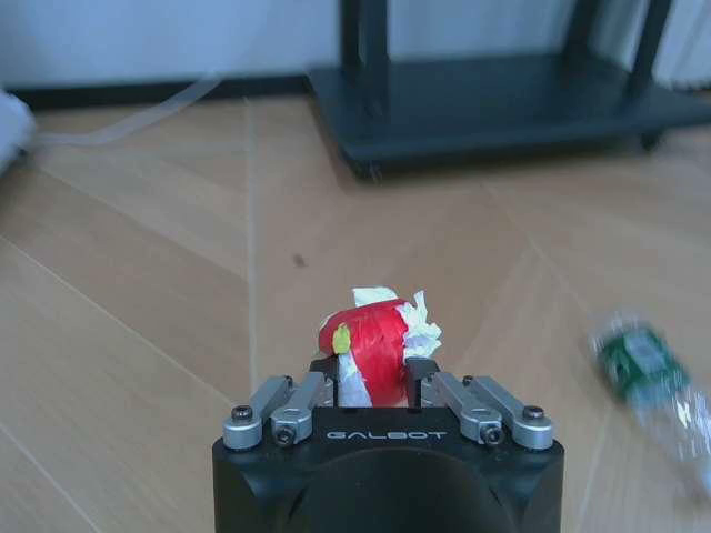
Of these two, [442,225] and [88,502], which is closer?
[88,502]

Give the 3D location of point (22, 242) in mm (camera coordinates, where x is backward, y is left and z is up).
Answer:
(-614, 466, 42)

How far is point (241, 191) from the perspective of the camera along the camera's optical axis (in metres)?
0.718

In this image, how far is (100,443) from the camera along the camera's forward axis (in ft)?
1.289

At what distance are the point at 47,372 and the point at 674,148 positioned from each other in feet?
3.597

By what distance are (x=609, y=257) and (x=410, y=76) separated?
20.91 inches

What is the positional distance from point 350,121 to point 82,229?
44.5cm

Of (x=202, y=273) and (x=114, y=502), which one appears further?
(x=202, y=273)

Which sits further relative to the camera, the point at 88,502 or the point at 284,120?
the point at 284,120

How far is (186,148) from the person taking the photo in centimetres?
83.2

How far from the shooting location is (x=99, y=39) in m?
0.882

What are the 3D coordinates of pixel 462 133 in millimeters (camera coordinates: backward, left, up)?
(-682, -178, 218)

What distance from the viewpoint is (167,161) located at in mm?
794

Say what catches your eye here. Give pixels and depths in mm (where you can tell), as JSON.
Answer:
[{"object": "wad", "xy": [376, 353]}, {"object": "bottle", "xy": [656, 389], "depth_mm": 387}]

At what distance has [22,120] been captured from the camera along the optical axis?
74.3cm

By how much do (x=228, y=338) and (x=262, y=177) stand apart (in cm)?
36.1

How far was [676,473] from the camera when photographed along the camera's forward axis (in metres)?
0.379

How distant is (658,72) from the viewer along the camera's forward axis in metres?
0.979
